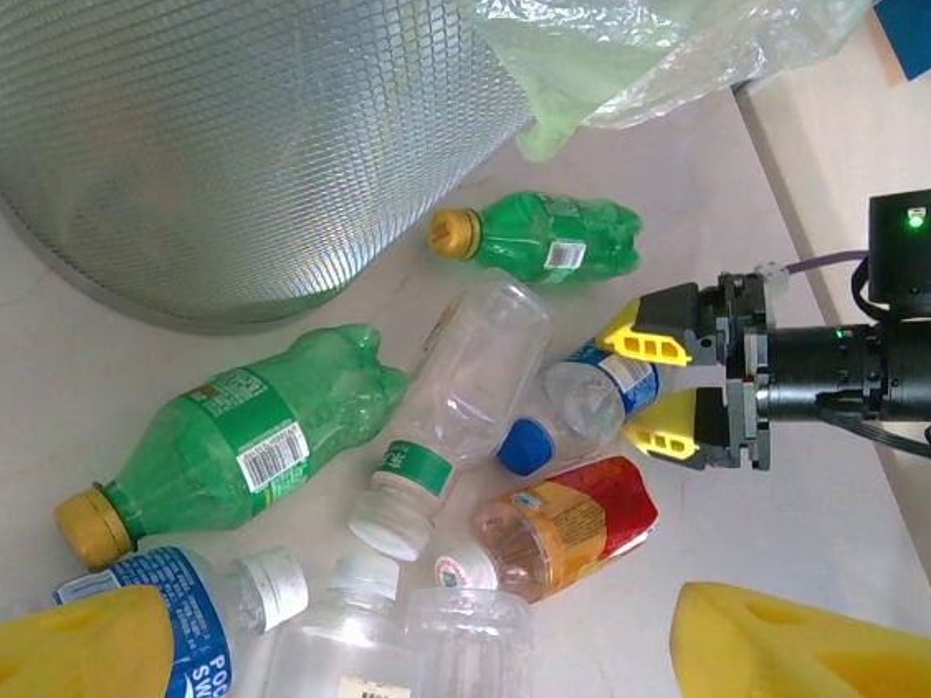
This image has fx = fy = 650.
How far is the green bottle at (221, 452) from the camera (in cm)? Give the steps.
Actual size ≈ 15.7 cm
Edges: (76, 549), (377, 349)
Size in the image = √((377 - 76)² + (549 - 349)²) = 361 px
Distance = focal length × actual size / size in the image = 650 × 15.7 / 361 = 28.3 cm
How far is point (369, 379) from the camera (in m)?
0.314
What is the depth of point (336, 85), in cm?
16.7
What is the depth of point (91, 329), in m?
0.305
